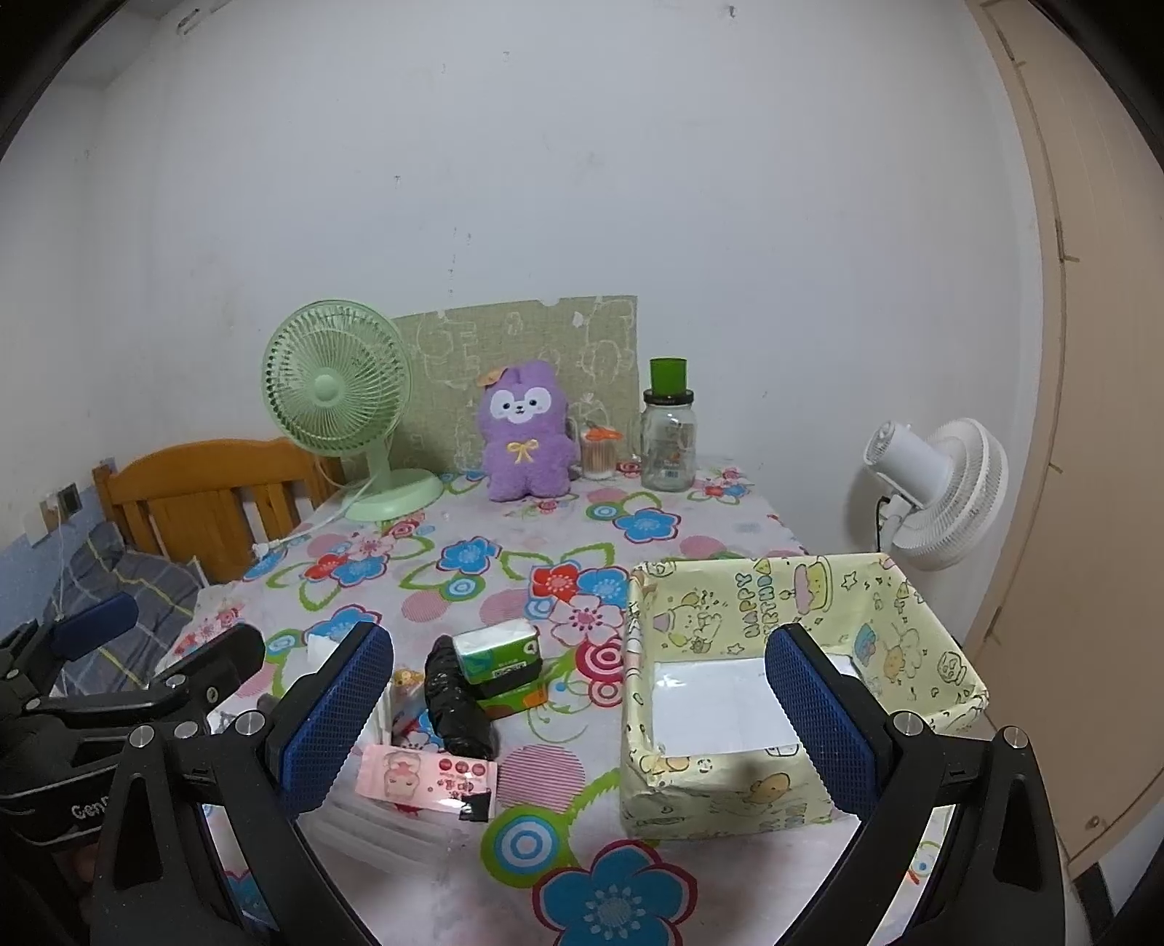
Moving straight from the camera at a steady speed, which of the green tissue pack or the white fan would be reached later?
=> the white fan
Moving sideways, through which edge could the white fan leave the frame only after the longer trip: left or right?
=> left
If the pink packet near (x=428, y=778) and the white fan traded places in a tray, with the white fan moving to where the pink packet near (x=428, y=778) is, which way in the image would the white fan move, right or left?
=> left
If I tell someone to run a cable straight from the camera to one object, which needs more cable, the purple plush toy or the pink packet near (x=428, y=778)?
=> the purple plush toy
If a lidar swept both from the same distance, which of the pink packet near (x=428, y=778) or the purple plush toy would it hit with fewer beams?
=> the pink packet
When resizing the outline of the purple plush toy to match the pink packet near (x=428, y=778), would a scale factor above 1 be an error?
=> yes
